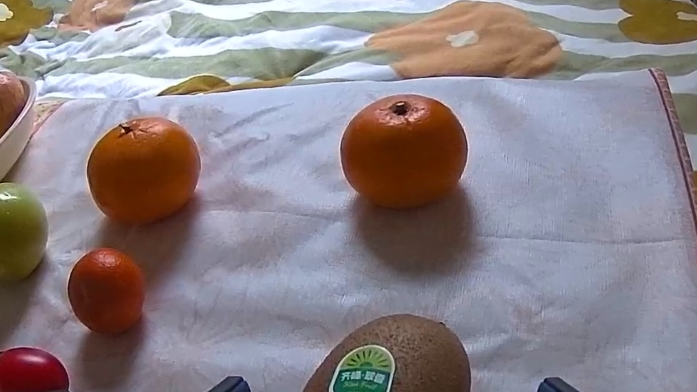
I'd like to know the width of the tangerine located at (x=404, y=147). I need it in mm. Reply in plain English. In reality, the tangerine located at (x=404, y=147) is 57 mm wide.
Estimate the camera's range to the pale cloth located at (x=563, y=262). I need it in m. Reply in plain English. From where the picture was taken, the pale cloth located at (x=563, y=262) is about 0.211 m away.
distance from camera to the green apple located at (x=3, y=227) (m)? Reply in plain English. The camera is separated from the green apple located at (x=3, y=227) by 0.213 m.
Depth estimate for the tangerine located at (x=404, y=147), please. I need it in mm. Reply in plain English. From the lens, the tangerine located at (x=404, y=147) is about 222 mm away.
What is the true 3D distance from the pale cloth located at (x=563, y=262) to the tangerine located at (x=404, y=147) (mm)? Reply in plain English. The tangerine located at (x=404, y=147) lies at a distance from the pale cloth located at (x=563, y=262) of about 82 mm.
